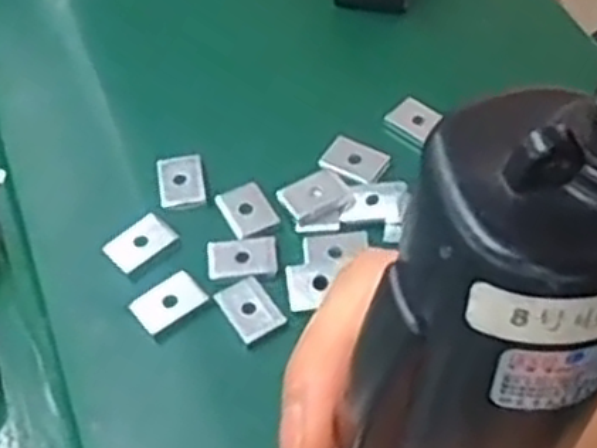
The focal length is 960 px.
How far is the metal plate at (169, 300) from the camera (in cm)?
40.0
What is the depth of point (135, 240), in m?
0.416
